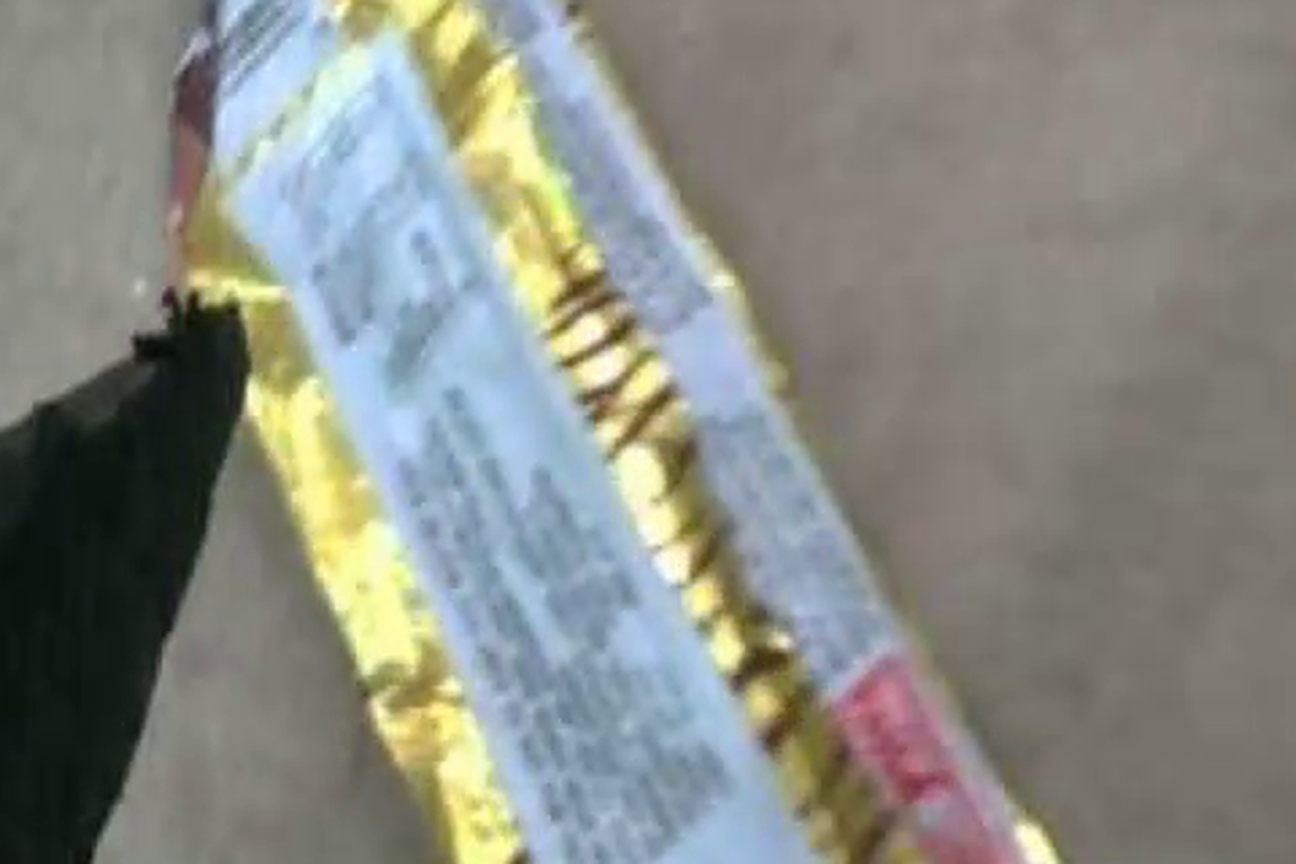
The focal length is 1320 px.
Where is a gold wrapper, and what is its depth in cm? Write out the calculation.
Pixel: (600, 514)
Edges: (313, 574), (758, 324)
Size in the image = √((758 − 313)² + (574 − 324)²) = 510 px
Real size ≈ 7.4 cm
Depth = focal length × real size ÷ size in the image = 1320 × 7.4 ÷ 510 = 19.2 cm
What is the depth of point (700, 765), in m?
0.187
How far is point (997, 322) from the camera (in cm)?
21.4
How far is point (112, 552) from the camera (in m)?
0.097
